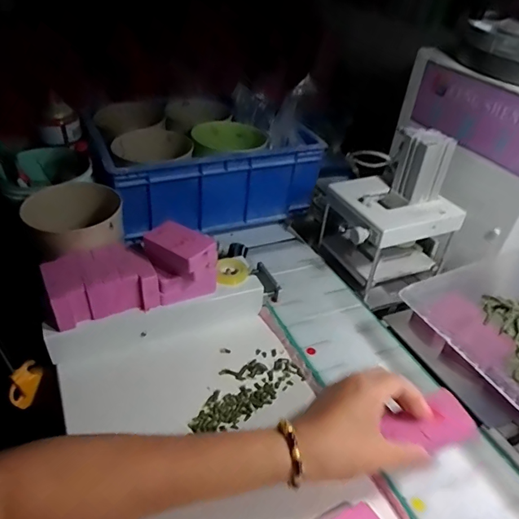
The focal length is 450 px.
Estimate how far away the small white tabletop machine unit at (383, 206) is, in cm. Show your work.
Endpoints: (318, 244), (456, 141)
Real span: about 22.9 cm
Span in pixels = sqrt((456 - 318)^2 + (244 - 141)^2) = 172 px
Distance from the camera = focal length * real span / span in pixels = 450 * 22.9 / 172 = 59.9 cm
